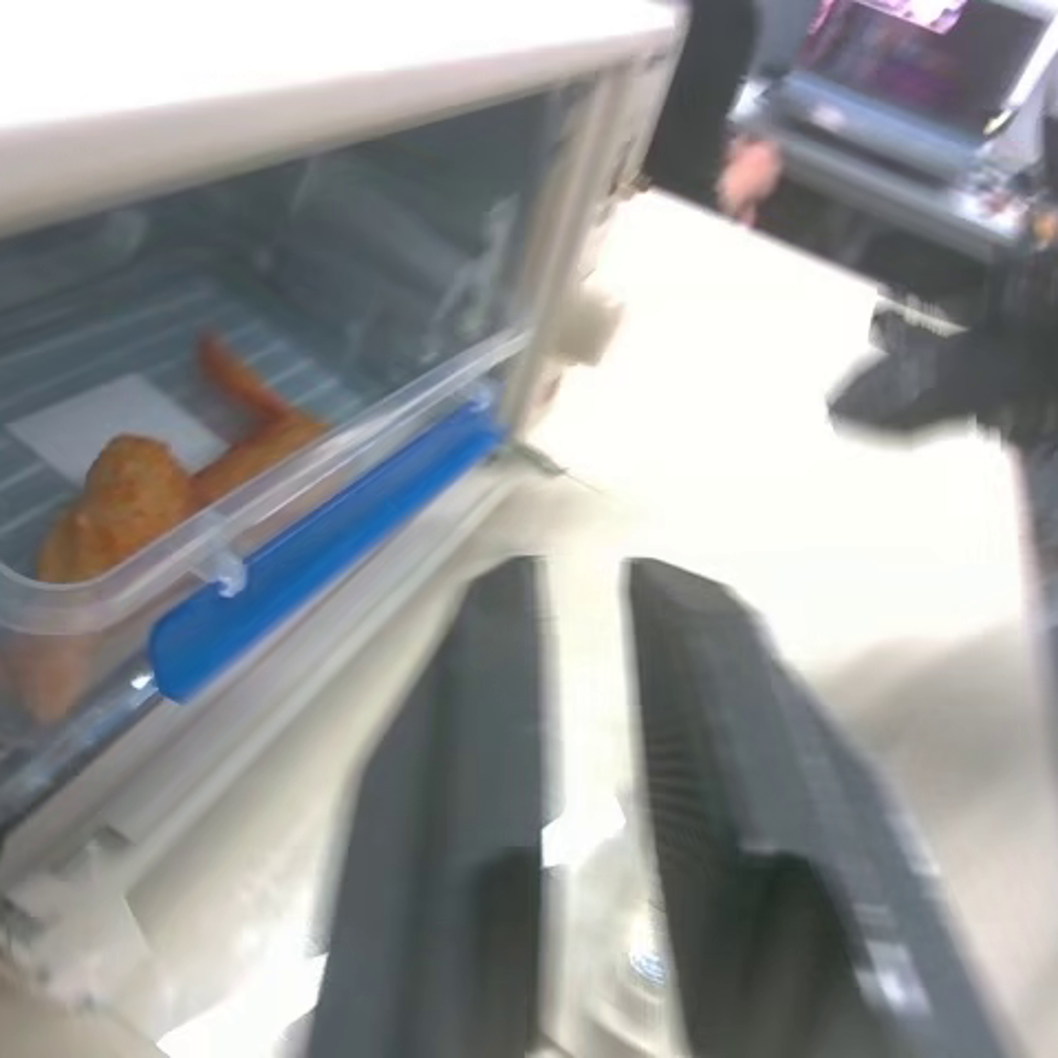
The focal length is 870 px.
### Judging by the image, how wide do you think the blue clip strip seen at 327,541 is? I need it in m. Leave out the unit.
0.020

